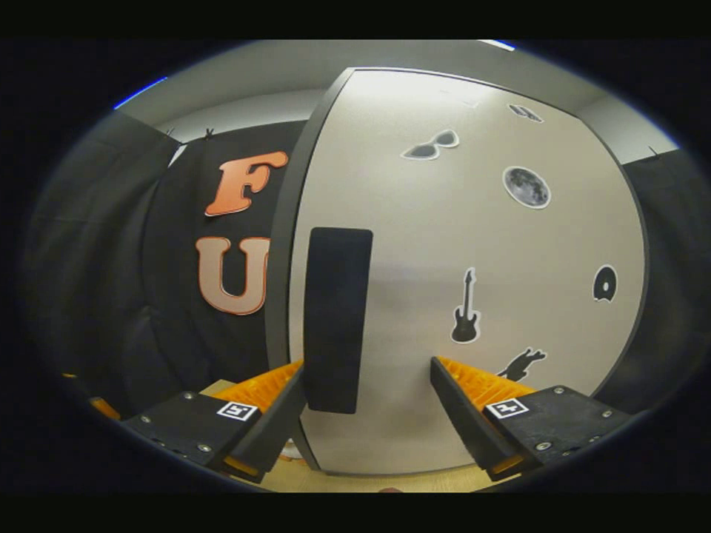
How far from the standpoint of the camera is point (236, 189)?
889 millimetres

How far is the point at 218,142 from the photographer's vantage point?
92.5 centimetres

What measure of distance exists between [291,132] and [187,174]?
58.3 centimetres

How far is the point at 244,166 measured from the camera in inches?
35.63

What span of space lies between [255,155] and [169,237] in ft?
1.944

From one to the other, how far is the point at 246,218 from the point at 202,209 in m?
0.259

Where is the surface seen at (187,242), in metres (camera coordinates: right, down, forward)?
(-0.744, -0.124, 0.841)

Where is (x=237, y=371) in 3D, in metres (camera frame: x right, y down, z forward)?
(-0.448, 0.439, 0.718)

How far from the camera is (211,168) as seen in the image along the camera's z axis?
2.964 feet

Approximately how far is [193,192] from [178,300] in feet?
1.885

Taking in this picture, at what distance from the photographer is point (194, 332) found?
2.488 feet

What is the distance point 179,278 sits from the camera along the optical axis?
808mm

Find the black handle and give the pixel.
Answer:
(338,318)

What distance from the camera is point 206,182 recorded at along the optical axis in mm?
893

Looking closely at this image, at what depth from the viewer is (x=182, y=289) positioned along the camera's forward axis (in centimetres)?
79.9
